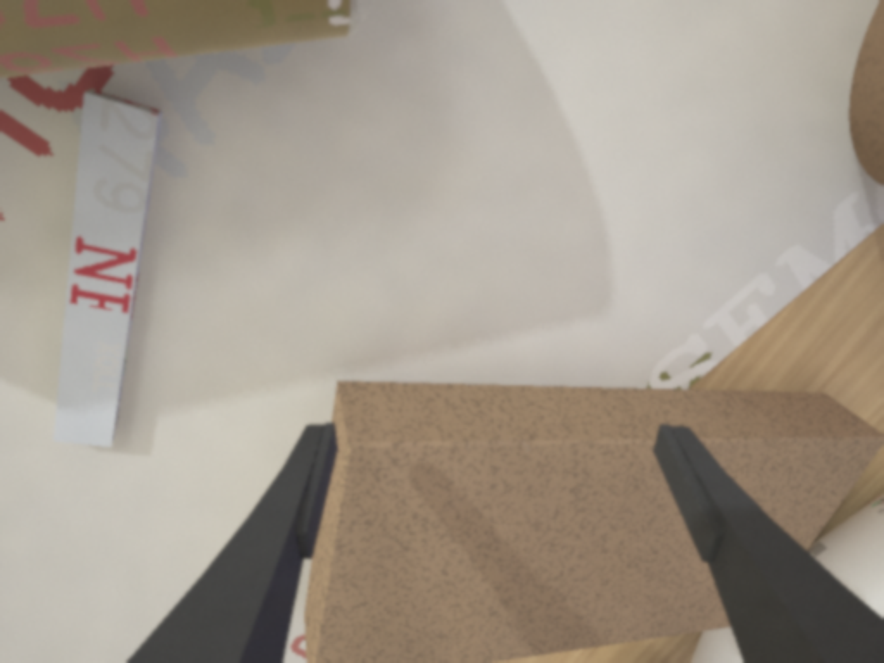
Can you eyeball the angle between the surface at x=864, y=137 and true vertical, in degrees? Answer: 9 degrees
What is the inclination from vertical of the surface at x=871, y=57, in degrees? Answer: 8 degrees
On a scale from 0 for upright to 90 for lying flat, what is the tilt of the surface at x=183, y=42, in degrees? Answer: 22 degrees
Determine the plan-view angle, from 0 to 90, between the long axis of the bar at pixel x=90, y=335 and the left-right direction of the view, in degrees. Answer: 69 degrees
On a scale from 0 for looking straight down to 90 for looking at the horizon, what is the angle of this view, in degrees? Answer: 34 degrees
